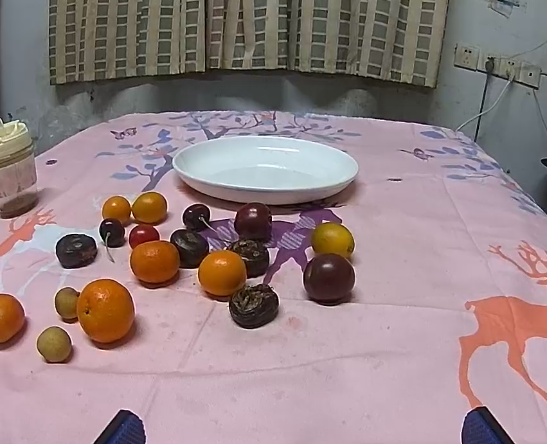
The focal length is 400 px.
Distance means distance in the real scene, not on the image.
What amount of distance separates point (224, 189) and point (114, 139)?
1.455 feet

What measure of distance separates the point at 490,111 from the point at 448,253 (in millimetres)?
1131

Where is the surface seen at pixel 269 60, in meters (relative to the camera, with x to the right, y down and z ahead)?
(-0.022, -0.523, 1.205)

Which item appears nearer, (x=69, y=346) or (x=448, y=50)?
(x=69, y=346)

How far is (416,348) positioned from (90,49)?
57.55 inches

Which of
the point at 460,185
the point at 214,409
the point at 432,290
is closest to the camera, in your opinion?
the point at 214,409

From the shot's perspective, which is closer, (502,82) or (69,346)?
(69,346)

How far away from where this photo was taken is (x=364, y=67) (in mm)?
1134

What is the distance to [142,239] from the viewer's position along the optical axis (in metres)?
0.369

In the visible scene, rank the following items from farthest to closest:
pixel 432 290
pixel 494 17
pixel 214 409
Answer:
pixel 494 17
pixel 432 290
pixel 214 409

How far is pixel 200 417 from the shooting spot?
191mm

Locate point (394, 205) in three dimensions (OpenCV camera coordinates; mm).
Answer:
(150, -23, 482)

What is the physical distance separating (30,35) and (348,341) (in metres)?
1.806

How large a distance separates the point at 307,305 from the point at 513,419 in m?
0.175

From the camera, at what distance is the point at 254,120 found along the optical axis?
2.879ft

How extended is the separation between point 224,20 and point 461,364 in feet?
4.107

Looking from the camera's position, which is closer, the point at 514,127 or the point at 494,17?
the point at 494,17

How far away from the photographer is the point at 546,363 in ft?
0.767

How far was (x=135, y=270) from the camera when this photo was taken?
31.9 centimetres

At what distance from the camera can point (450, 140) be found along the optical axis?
816 millimetres

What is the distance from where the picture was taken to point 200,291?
12.62 inches

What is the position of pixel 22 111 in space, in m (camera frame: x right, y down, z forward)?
(-1.128, -0.557, 1.495)

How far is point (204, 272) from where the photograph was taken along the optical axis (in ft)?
1.011
